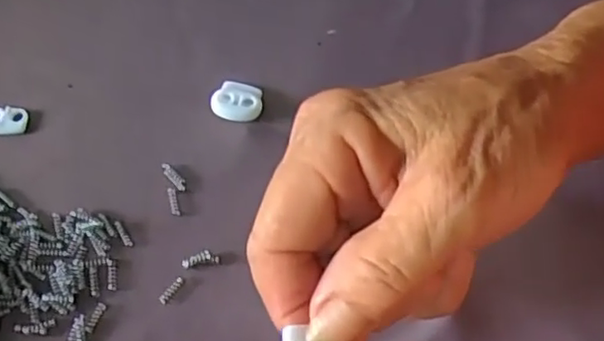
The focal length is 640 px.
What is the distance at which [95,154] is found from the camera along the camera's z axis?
0.27 metres

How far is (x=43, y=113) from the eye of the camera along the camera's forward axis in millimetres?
279

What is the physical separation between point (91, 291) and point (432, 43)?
189 millimetres

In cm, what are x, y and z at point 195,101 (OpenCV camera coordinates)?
(-4.8, -3.1, 28.7)

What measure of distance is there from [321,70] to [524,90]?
0.426ft

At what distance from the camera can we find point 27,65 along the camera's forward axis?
11.30 inches

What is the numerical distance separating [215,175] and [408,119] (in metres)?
0.11

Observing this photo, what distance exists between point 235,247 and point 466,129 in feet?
0.38

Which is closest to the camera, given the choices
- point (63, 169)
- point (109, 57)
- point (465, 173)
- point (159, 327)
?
point (465, 173)

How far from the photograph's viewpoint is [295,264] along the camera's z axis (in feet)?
0.59

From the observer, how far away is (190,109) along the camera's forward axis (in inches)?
11.23

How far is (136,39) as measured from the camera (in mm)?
301

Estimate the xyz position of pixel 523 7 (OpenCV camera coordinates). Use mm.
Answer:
(107, -79, 313)

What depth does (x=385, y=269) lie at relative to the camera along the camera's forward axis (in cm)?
16.7

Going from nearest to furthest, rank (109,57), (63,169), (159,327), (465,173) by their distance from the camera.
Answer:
1. (465,173)
2. (159,327)
3. (63,169)
4. (109,57)

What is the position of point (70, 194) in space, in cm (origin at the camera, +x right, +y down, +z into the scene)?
(-9.6, 1.0, 26.3)

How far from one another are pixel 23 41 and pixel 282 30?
0.396ft

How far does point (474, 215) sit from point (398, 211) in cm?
1.9

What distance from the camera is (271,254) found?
0.18 m

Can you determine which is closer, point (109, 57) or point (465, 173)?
point (465, 173)

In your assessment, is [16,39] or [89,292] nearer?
[89,292]

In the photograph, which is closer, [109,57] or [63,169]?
[63,169]

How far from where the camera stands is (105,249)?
0.25 m
